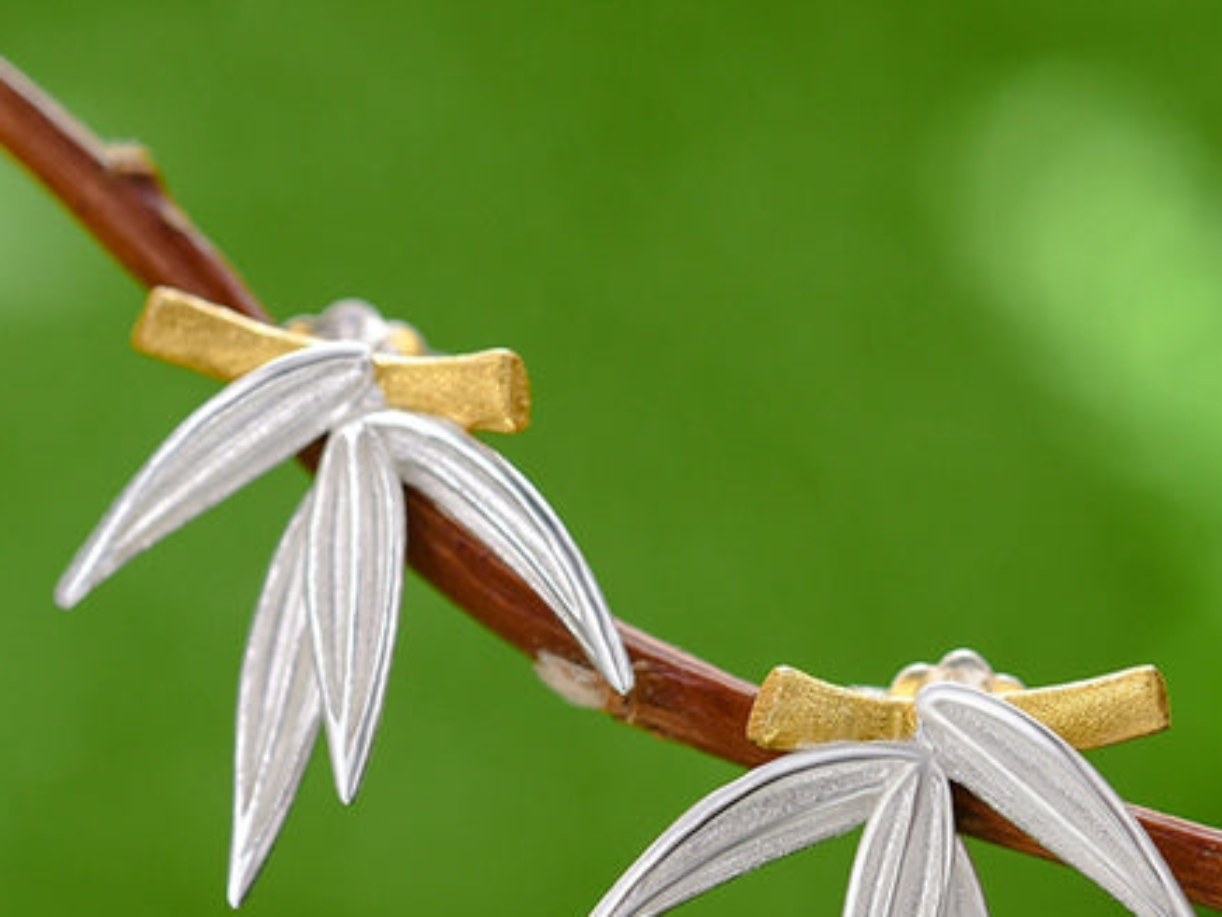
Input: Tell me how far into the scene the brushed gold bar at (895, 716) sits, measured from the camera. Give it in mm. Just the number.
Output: 105
